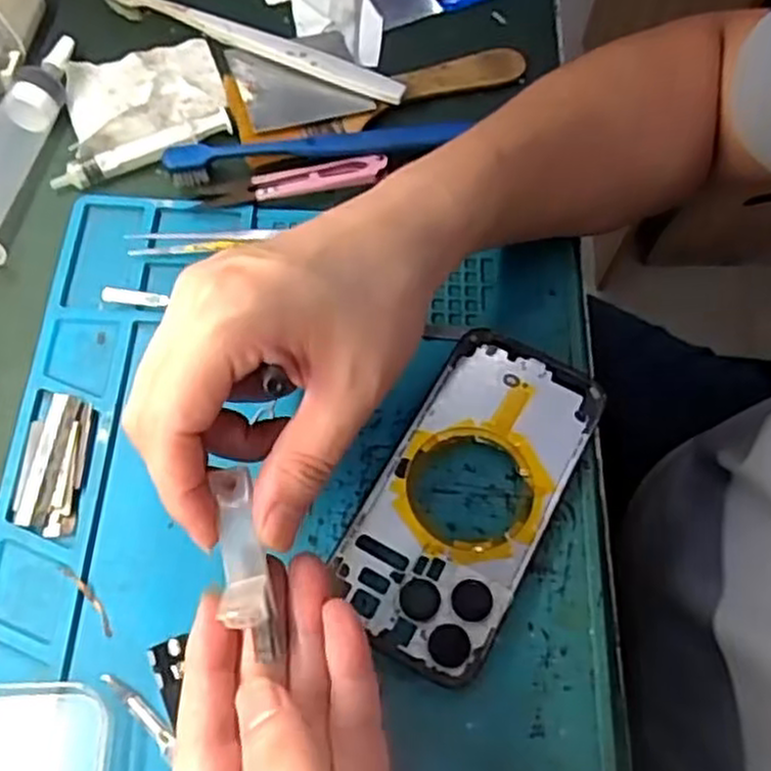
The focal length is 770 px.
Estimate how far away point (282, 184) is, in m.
0.39
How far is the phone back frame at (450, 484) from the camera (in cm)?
32.6
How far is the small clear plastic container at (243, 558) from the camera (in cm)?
25.3
